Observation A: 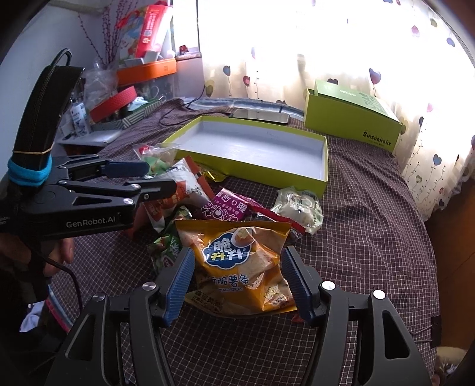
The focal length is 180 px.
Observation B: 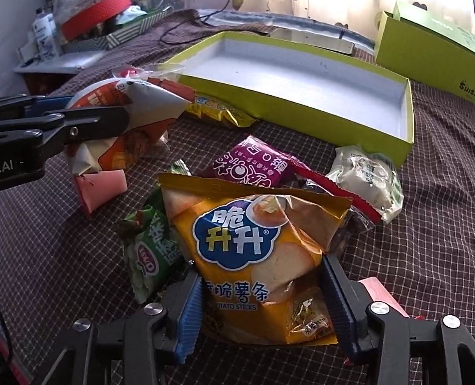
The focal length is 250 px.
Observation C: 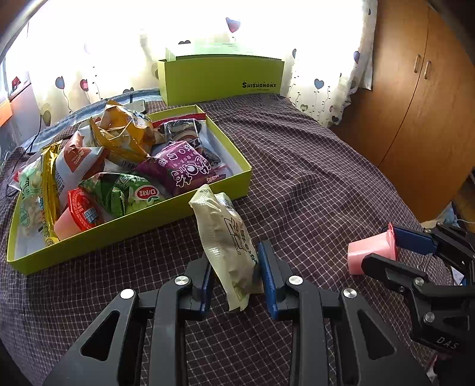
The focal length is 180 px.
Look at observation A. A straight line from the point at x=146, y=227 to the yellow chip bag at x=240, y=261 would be 6 inches long.
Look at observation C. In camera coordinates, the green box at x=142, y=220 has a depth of 5 inches.
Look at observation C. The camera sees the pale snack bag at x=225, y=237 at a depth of 3 inches.
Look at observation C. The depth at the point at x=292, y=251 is 6 inches.
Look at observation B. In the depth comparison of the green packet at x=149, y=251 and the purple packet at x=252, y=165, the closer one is the green packet.
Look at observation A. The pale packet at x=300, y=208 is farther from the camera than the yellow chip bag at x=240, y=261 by 3 inches.
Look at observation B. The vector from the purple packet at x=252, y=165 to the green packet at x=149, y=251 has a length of 3 inches.
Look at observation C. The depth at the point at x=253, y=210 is 6 inches.
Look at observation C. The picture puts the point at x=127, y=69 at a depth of 14 inches.
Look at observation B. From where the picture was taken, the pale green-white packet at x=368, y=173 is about 7 inches away.
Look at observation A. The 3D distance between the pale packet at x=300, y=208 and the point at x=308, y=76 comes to 24 inches.
